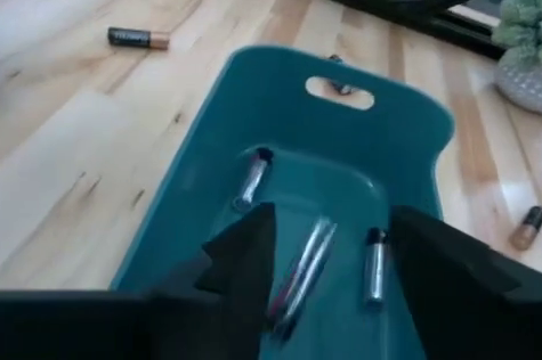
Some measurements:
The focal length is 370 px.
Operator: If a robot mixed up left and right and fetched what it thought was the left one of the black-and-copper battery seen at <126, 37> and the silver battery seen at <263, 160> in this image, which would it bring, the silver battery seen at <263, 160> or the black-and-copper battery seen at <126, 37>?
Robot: The silver battery
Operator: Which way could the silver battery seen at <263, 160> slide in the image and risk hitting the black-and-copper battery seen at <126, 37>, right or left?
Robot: Left
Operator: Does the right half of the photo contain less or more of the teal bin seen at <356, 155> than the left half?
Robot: More
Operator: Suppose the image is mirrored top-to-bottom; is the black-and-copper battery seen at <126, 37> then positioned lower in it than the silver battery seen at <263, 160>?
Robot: Yes
